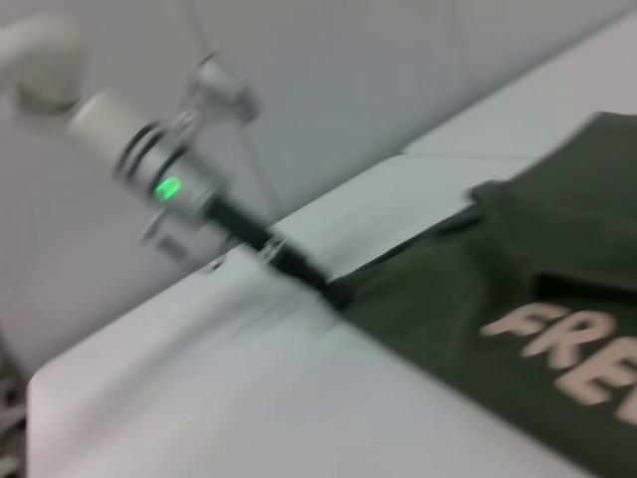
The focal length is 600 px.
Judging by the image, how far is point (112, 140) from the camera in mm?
509

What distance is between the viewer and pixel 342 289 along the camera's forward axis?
55.7 centimetres

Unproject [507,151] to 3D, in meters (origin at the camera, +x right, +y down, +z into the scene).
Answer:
(0.221, -0.107, 0.735)

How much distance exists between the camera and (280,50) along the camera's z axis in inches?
34.29

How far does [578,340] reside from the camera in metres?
0.37

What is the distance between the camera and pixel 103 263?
32.39 inches

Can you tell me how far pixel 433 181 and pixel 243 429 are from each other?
0.42 m

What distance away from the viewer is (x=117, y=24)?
778mm

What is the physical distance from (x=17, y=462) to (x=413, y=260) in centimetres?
220.3

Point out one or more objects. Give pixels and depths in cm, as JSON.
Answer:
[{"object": "shirt", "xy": [518, 270], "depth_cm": 47.2}]

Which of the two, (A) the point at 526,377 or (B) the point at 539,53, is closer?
(A) the point at 526,377

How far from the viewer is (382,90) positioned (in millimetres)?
953

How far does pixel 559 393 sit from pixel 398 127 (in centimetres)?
69.1

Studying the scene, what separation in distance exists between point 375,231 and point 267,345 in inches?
7.91

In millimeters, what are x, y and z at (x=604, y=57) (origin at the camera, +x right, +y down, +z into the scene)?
(420, -275, 914)

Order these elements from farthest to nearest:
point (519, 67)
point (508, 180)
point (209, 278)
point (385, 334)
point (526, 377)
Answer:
point (519, 67) → point (209, 278) → point (508, 180) → point (385, 334) → point (526, 377)

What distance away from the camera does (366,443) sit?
1.284 feet

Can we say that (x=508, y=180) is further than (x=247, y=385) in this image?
Yes
